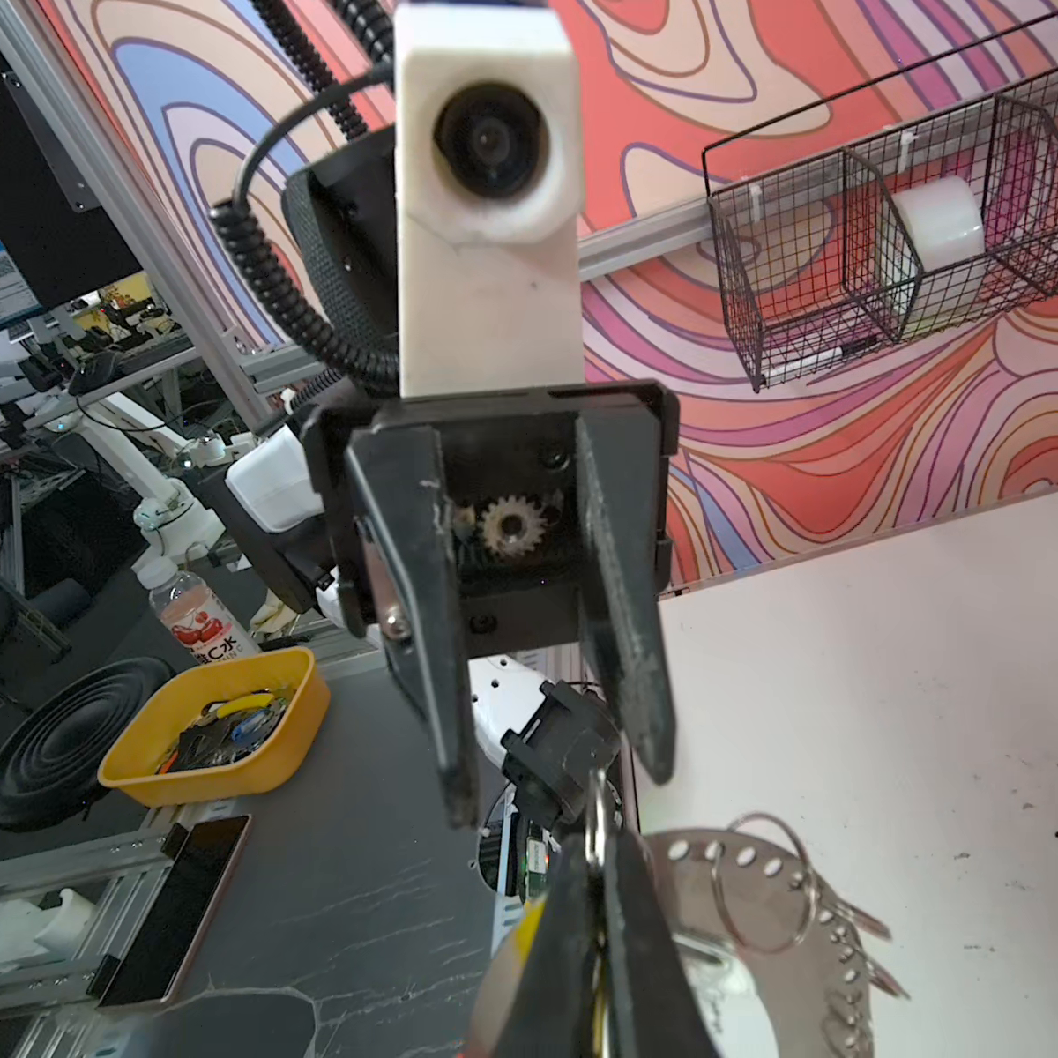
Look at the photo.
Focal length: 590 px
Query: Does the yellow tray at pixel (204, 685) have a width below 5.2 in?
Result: no
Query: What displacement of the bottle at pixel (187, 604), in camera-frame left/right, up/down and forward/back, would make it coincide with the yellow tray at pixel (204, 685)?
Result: right 0.7 in, down 4.0 in, forward 0.3 in
